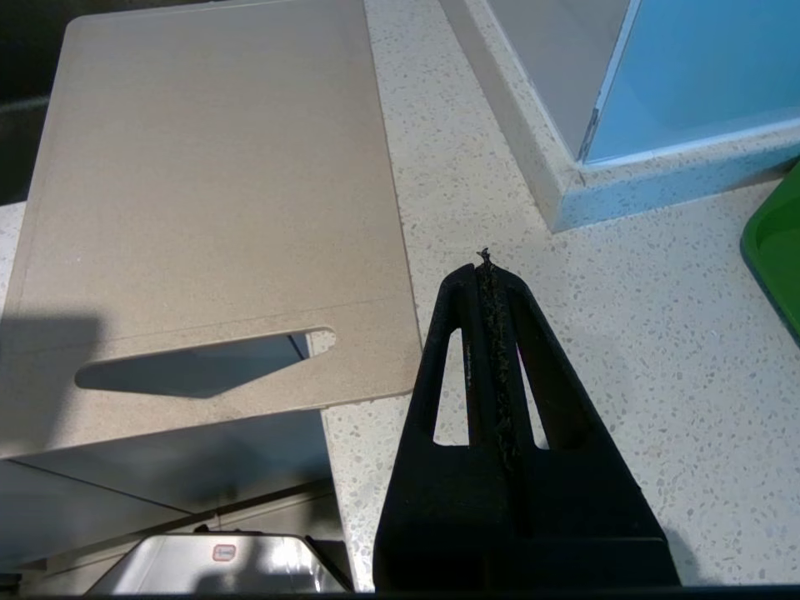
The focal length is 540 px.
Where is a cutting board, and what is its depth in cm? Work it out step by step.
Location: (212, 192)
Endpoints: (19, 242), (393, 182)
Apparent span = √((393 - 19)² + (242 - 182)²) = 379 px
Real span ≈ 24.4 cm
Depth = focal length · real span / apparent span = 540 · 24.4 / 379 = 34.8 cm
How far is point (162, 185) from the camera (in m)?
0.37
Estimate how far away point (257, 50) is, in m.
0.44
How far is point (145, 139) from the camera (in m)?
0.39
